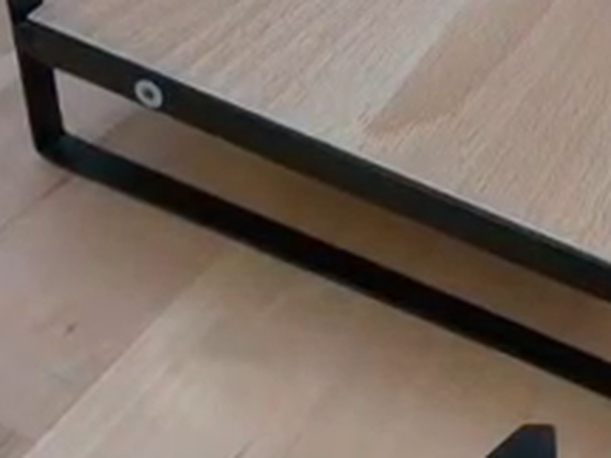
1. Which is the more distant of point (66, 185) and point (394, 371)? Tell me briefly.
Point (66, 185) is further away.
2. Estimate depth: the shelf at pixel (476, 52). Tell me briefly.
It's roughly 10.3 in from the lens.
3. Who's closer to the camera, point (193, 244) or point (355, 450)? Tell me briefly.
It's point (355, 450).
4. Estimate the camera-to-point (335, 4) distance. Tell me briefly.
Depth: 10.5 in.
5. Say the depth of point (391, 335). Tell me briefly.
That's 9.6 in.
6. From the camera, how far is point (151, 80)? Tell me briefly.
Maybe 9.5 in.
